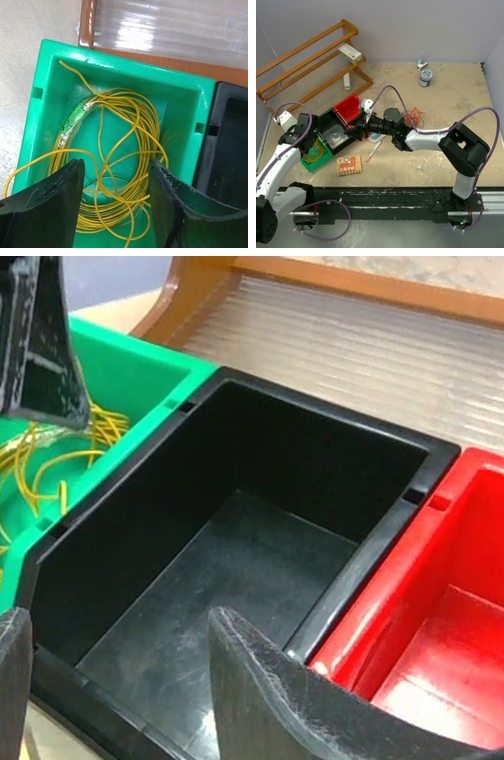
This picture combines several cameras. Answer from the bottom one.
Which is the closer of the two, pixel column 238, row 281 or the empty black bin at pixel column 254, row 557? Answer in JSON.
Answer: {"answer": "empty black bin at pixel column 254, row 557"}
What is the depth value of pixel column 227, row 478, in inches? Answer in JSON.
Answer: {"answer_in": 13.9}
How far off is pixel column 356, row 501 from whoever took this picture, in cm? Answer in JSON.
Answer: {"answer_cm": 32.3}
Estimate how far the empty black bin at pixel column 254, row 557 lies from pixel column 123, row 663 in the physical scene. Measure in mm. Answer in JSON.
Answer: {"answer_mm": 89}
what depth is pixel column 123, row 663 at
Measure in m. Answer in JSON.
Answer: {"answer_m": 0.302}
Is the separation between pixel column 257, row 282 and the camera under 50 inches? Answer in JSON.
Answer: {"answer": true}
